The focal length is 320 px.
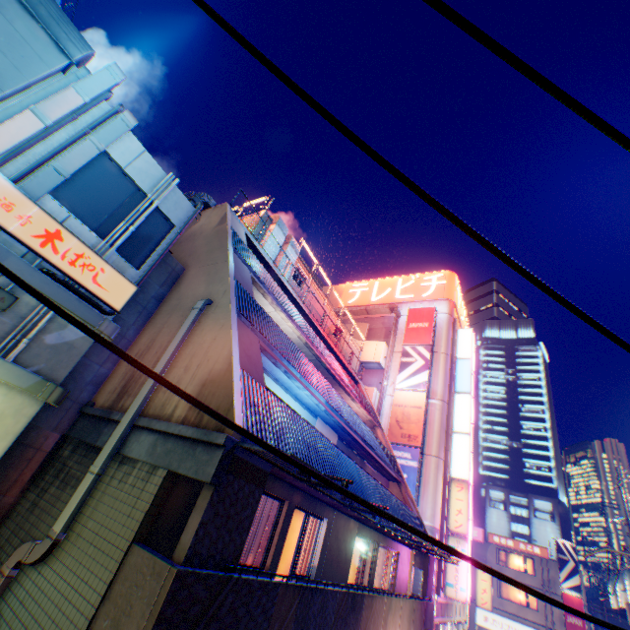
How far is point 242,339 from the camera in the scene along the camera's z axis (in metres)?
8.19

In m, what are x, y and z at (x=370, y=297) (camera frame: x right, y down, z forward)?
(6.49, -2.01, 36.75)

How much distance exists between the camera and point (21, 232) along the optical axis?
17.3ft

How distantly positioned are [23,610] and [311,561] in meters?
7.18

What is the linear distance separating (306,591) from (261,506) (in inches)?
82.5

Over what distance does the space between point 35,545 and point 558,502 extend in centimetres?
7837

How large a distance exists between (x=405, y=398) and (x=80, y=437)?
76.3 ft

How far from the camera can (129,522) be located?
5.36 m

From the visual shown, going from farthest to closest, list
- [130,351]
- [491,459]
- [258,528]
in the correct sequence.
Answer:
[491,459] → [130,351] → [258,528]

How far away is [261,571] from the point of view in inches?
234

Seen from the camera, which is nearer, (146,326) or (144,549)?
(144,549)

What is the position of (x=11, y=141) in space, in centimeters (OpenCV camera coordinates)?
(-499, -286, 518)

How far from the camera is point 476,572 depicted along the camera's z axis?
96.7 feet

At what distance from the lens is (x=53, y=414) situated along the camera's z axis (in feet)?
25.5

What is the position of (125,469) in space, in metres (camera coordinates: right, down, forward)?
(-3.74, 3.04, 6.22)

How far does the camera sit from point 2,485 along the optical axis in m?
6.95

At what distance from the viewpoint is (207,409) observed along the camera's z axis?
5.74ft

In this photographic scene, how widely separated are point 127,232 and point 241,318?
11.1 ft

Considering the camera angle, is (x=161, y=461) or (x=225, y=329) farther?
(x=225, y=329)

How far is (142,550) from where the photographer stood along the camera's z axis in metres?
4.95

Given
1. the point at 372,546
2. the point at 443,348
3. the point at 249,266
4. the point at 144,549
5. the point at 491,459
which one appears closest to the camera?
the point at 144,549

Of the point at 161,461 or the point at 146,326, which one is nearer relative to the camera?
the point at 161,461

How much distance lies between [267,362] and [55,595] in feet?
22.2
